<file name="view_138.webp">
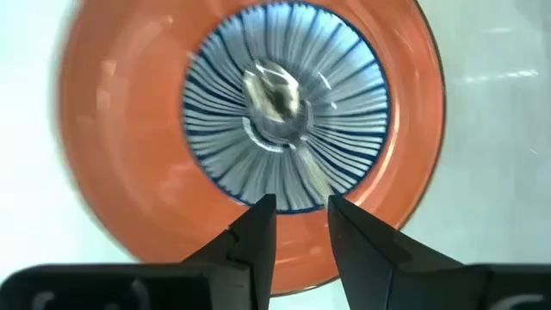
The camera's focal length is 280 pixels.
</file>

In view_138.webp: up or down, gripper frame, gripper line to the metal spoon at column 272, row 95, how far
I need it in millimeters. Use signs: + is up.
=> +28
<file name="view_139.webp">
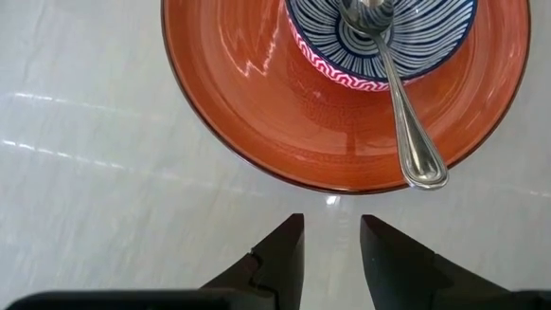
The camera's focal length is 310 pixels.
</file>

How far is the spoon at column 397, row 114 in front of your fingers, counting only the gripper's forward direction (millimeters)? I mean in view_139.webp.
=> 58
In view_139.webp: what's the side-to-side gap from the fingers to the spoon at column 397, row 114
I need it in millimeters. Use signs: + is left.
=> -36
